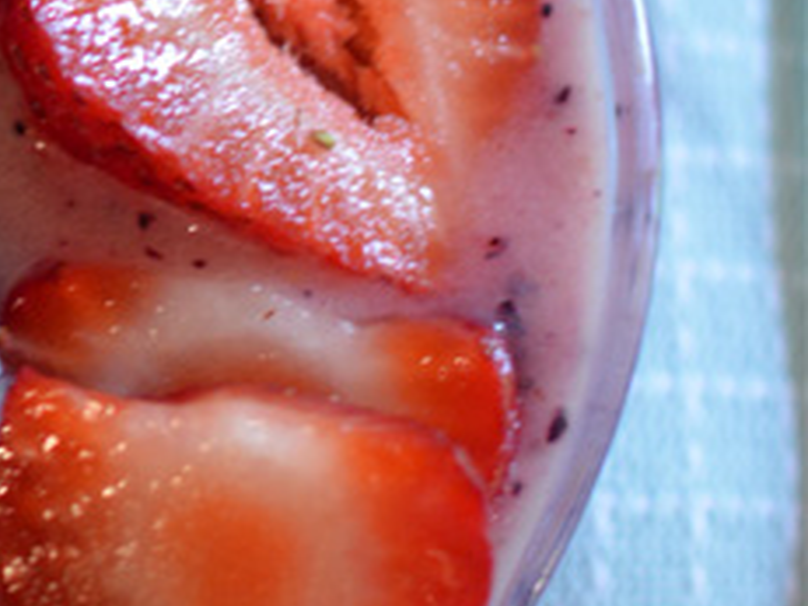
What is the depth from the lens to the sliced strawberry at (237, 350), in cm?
39.6
